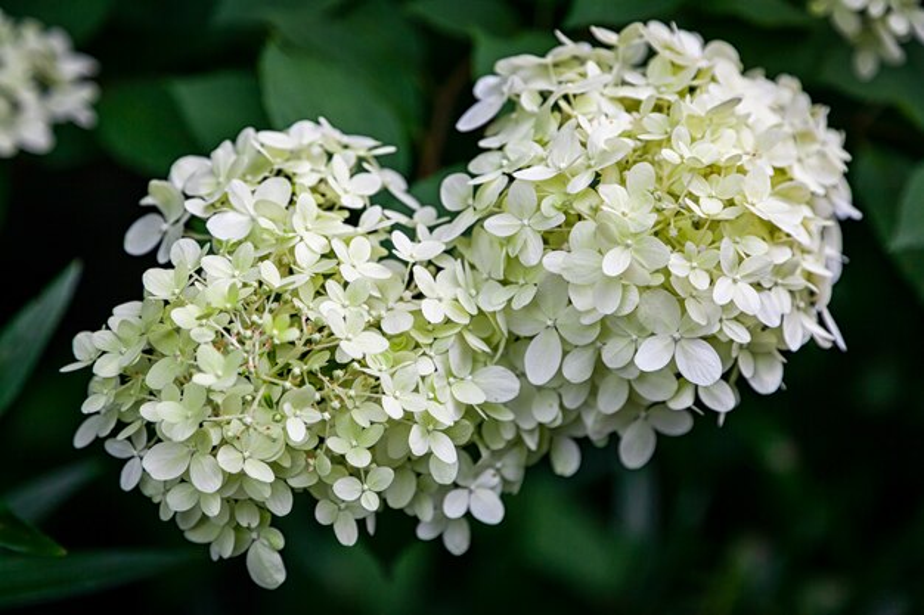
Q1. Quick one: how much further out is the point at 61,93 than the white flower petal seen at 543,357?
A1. about 23.9 cm

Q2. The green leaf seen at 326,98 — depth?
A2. about 62.8 cm

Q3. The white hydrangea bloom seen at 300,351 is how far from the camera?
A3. about 49.8 cm

